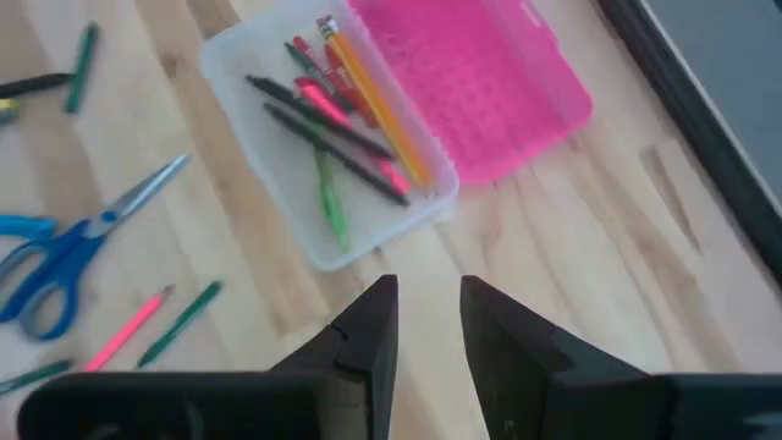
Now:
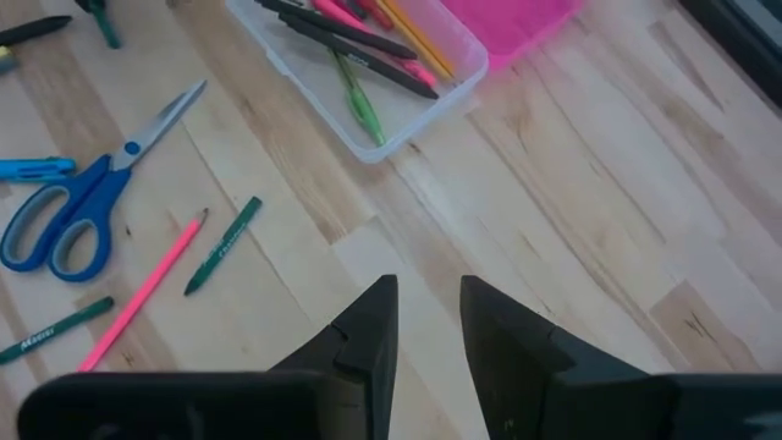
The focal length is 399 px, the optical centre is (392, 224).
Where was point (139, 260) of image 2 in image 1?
[101, 328]
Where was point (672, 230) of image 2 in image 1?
hidden
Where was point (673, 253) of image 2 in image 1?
hidden
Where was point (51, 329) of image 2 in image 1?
[10, 383]
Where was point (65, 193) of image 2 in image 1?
[41, 253]
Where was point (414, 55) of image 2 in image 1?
[394, 158]
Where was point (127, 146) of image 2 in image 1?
[105, 214]
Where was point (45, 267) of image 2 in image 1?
[16, 322]
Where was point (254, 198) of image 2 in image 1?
[214, 284]
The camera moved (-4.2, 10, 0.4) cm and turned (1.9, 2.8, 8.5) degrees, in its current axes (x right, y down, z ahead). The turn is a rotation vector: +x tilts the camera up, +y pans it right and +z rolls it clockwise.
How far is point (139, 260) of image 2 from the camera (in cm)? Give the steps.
Same point in image 1: (101, 328)
Lens distortion: small
With the camera's turn undone = (101, 328) rotated by (-1.9, -2.8, -8.5) degrees = (87, 392)
Parallax in y = 392 − 260 = 132 px
Pixels from centre = 392 − 224 = 168 px
Depth = (focal length × move down − pixels from centre × move ahead) ÷ parallax = (399 × 10 − 168 × 0.4) ÷ 132 = (3990 − 67.2) ÷ 132 = 3922.8 ÷ 132 = 29.7 cm
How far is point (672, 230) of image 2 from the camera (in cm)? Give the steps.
Same point in image 1: hidden, so can't triangulate
Depth ≈ 32.7 cm
